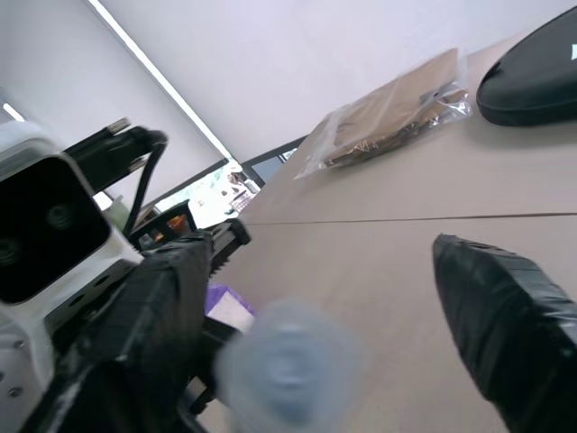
Prompt: Which is the closer of the two, the spot at pixel (338, 166) or the spot at pixel (185, 243)?
Response: The spot at pixel (185, 243) sits closer.

Prompt: What's the depth of the spot at pixel (490, 379) in this frame, in inches?
Response: I'd estimate 2.8 inches.

Prompt: Estimate the distance from the camera to the spot at pixel (43, 339). [inches]
Response: Somewhere near 4.9 inches.

